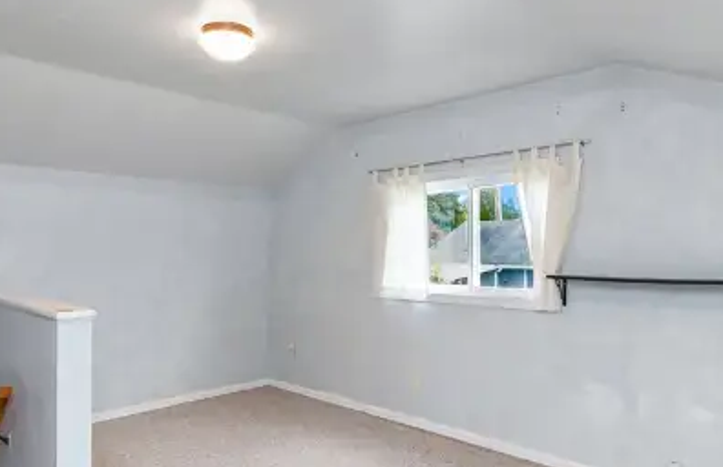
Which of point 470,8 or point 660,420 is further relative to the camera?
point 660,420

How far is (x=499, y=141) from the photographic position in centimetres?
398

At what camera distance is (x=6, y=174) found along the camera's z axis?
13.7 feet

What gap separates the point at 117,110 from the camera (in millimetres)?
3923

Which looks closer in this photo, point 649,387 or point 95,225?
point 649,387

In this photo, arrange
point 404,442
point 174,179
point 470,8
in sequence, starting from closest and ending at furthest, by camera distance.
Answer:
point 470,8 < point 404,442 < point 174,179

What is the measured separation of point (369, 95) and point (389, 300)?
153 centimetres

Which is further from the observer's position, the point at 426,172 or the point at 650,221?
the point at 426,172

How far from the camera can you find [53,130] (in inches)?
155

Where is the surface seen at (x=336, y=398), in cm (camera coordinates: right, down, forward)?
(-21, 138, 500)

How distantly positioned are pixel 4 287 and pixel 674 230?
4.28m

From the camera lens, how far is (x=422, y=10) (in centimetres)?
264

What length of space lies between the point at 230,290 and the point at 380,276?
1.61 meters

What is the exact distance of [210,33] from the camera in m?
2.61

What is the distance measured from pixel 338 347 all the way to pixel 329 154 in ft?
5.36

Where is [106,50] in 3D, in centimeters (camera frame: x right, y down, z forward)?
(-129, -93, 308)

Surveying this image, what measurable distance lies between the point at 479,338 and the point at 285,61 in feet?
7.05

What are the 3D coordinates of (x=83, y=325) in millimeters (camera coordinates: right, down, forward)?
(-1114, 370, 2376)

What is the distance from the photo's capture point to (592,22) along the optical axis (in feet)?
8.13

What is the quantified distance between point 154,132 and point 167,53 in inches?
49.2

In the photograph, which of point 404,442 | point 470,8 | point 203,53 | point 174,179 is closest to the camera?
point 470,8

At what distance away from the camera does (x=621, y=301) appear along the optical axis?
11.1 feet

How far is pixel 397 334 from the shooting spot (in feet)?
14.9
